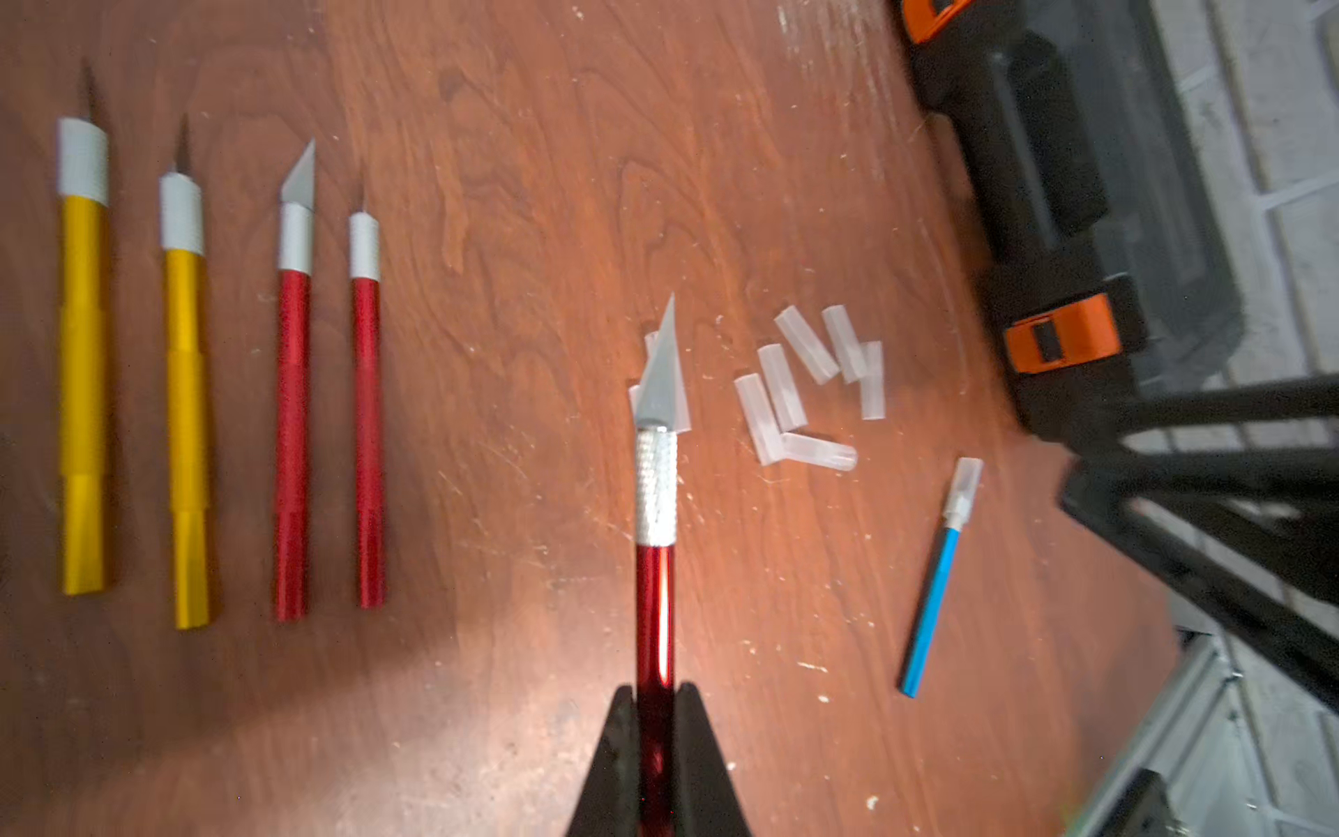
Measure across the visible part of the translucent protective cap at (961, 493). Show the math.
True size: about 4.7 cm
Endpoints: (952, 528), (972, 458)
Size in pixels = sqrt((972 - 952)^2 + (528 - 458)^2) = 73 px
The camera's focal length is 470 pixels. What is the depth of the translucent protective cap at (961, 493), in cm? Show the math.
Depth = focal length * true size / size in pixels = 470 * 4.7 / 73 = 30.3 cm
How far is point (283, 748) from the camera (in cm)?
13.0
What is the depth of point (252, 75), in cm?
14.9
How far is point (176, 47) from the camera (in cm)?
14.1
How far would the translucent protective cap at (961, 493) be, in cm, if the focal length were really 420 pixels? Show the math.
Depth = focal length * true size / size in pixels = 420 * 4.7 / 73 = 27.0 cm
